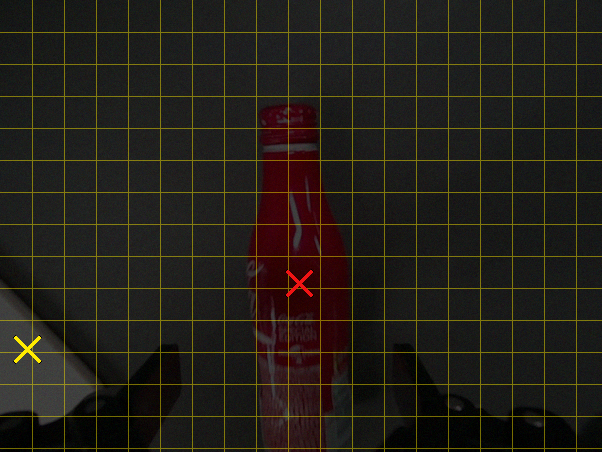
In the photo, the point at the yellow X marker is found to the left of the gripper.
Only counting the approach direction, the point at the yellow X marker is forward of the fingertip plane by 53 mm.
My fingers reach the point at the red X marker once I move 7 mm to the right, 30 mm up and 1 mm forward.
